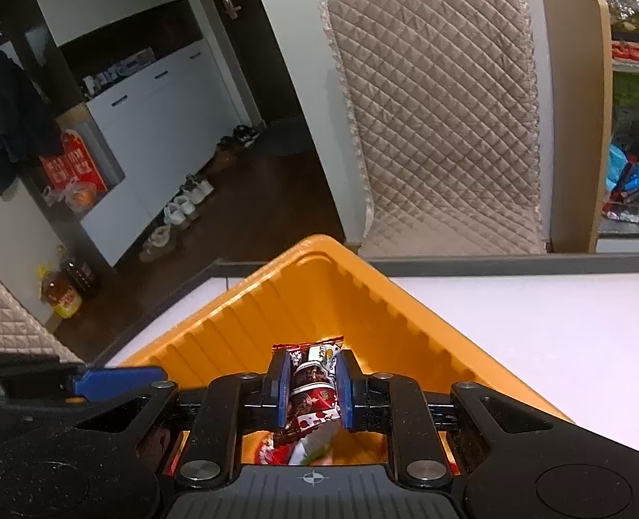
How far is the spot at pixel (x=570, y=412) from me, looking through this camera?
18.1 centimetres

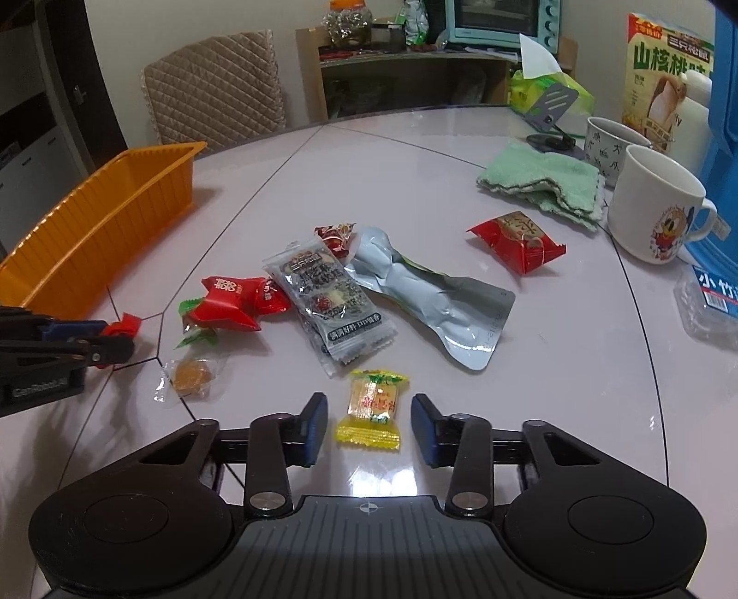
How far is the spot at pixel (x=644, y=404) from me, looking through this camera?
15.9 centimetres

